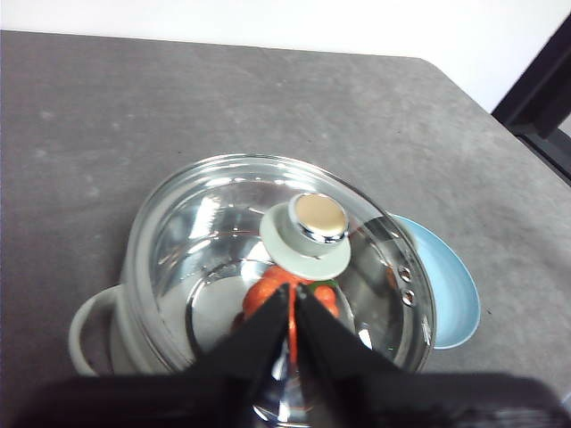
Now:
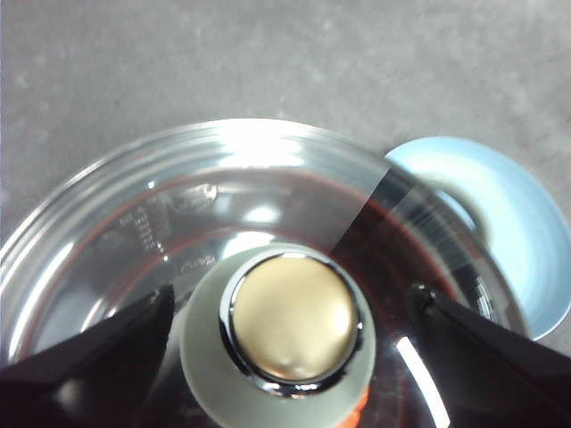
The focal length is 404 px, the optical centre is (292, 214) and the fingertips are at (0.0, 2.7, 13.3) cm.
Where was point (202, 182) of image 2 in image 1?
[255, 187]
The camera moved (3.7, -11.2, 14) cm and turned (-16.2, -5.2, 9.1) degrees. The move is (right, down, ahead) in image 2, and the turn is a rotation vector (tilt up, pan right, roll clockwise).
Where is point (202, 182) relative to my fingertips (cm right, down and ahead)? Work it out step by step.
Same point in image 1: (255, 187)
Lens distortion: small
With the camera's turn undone = (255, 187) rotated by (16.2, 5.2, -9.1) degrees = (277, 71)
Disparity in y = 71 − 182 = -111 px
Pixels from centre = 71 − 214 = -143 px
Depth = (focal length × move down − pixels from centre × move ahead) ÷ disparity = (404 × (-11.2) − (-143) × 14) ÷ (-111) = (-4524.8 − (-2002)) ÷ (-111) = -2522.8 ÷ (-111) = 22.7 cm
Right of the camera = (x − centre x) × depth ÷ focal length = (202 − 292) × 22.7 ÷ 404 = -5.1 cm
Down from the camera = (y − centre y) × depth ÷ focal length = (182 − 214) × 22.7 ÷ 404 = -1.8 cm
From the fingertips = (right, down, depth) − fingertips = (-5.1, -1.8, 22.7) − (0.0, 2.7, 13.3) = (-5.1, -4.5, 9.4) cm
Between the fingers? no
